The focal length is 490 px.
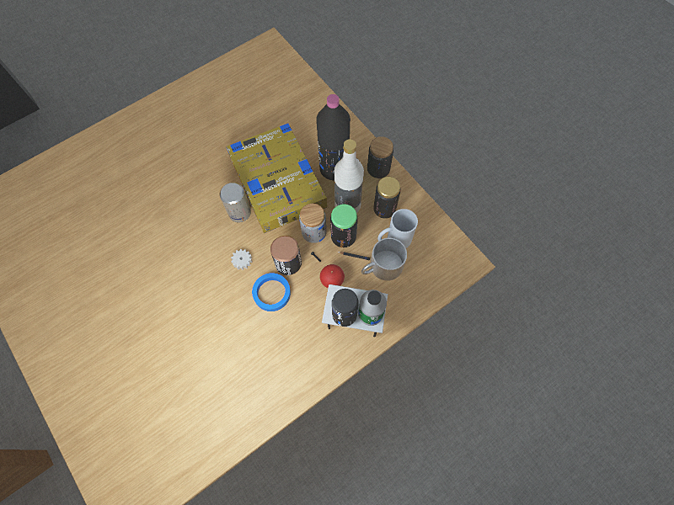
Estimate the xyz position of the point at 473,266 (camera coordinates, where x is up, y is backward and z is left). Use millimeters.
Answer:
(-38, -1366, -379)

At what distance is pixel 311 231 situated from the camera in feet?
4.33

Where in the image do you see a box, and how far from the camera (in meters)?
(275, 177), 1.409 meters

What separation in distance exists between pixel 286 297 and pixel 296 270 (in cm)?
8.1

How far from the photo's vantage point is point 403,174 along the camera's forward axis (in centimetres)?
147.8

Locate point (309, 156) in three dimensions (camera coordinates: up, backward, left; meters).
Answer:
(0.294, -1.504, 0.084)

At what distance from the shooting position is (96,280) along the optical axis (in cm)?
135.4

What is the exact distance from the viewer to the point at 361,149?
1513 millimetres

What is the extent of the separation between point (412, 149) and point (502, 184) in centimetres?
45.6

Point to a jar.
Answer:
[345,307]

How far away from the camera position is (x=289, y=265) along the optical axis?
1.29m

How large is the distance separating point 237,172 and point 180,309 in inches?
16.62

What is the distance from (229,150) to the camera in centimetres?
144.4

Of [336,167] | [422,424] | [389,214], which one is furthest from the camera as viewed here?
[422,424]

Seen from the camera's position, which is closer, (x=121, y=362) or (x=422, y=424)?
(x=121, y=362)

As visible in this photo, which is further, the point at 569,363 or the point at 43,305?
the point at 569,363

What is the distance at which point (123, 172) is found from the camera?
148.6 cm

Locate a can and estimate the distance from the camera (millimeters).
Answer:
(235,202), 1310 millimeters

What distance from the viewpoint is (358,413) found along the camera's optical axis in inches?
75.77

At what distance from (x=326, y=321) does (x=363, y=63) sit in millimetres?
1810
